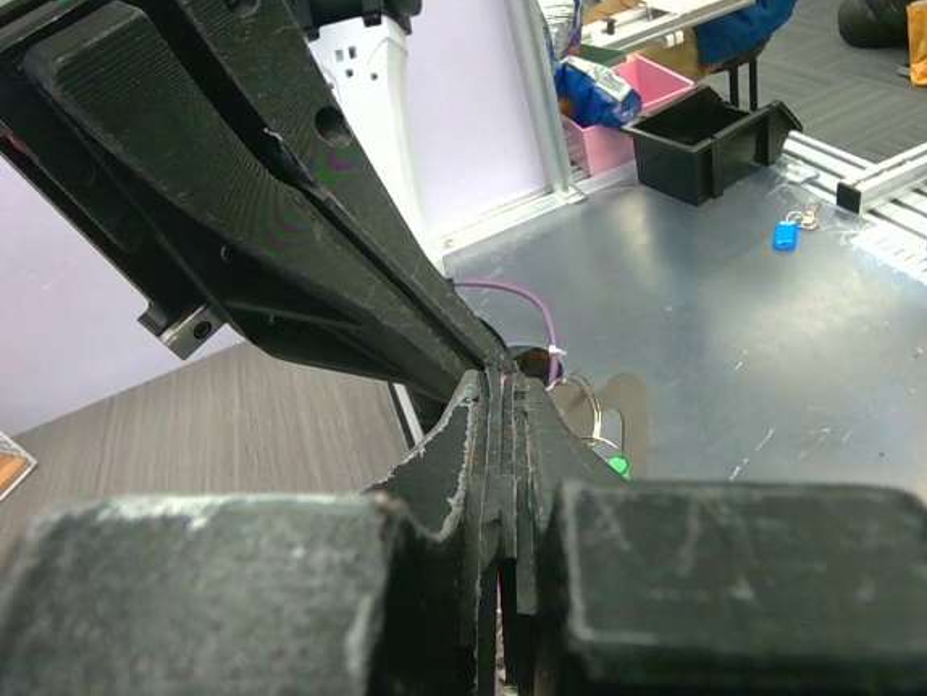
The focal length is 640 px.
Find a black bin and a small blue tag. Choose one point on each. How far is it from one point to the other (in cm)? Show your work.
Black bin: pixel (711, 139), depth: about 69.0 cm
Small blue tag: pixel (785, 234), depth: about 64.7 cm
Offset in the image plane: about 12.6 cm
Depth offset = 69.0 - 64.7 = 4.3 cm
Total distance = sqrt(offset in the image plane^2 + depth offset^2) = sqrt(12.6^2 + 4.3^2) = 13.3 cm
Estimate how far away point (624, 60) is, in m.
0.95
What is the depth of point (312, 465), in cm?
56.4
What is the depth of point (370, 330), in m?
0.16
